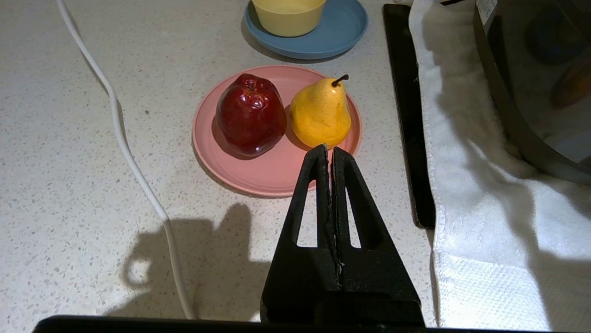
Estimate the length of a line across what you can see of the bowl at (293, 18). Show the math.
Actual size ≈ 9.5 cm
Opposite edges: (259, 18), (320, 18)
Size in the image = 320 - 259 = 61 px
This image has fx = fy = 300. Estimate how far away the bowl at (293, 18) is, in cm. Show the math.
Depth = focal length × actual size / size in the image = 300 × 9.5 / 61 = 46.7 cm
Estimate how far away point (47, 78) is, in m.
0.40
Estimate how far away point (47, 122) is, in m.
0.36
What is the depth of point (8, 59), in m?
0.41
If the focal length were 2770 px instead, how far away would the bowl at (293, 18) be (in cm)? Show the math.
Depth = focal length × actual size / size in the image = 2770 × 9.5 / 61 = 431.4 cm
